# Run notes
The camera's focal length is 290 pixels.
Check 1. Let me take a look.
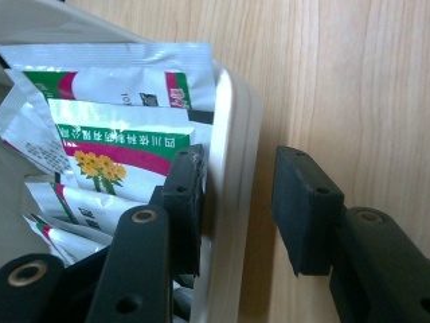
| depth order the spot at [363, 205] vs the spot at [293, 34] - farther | The spot at [293, 34] |
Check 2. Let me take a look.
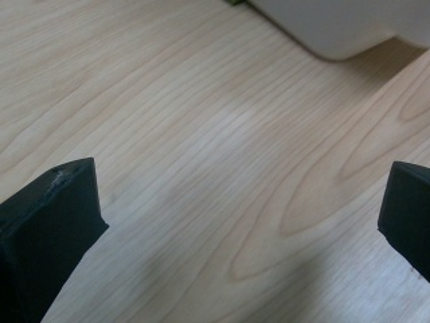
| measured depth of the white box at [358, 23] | 0.14 metres |
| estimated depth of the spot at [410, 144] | 0.14 metres |
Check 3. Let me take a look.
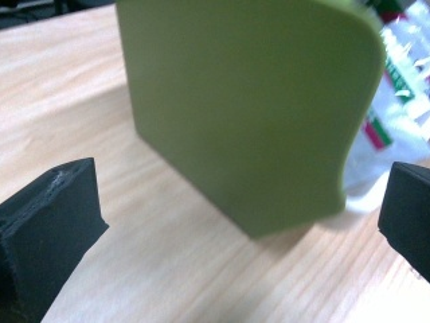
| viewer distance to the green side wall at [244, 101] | 0.12 metres |
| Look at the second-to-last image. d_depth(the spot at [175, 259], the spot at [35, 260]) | 0.06 metres |
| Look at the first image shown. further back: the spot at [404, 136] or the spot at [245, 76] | The spot at [245, 76] |
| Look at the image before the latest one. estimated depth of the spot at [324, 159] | 0.14 metres |
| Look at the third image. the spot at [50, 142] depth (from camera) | 0.21 metres |
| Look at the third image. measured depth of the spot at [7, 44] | 0.29 metres |
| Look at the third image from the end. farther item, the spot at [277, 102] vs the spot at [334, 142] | The spot at [277, 102] |
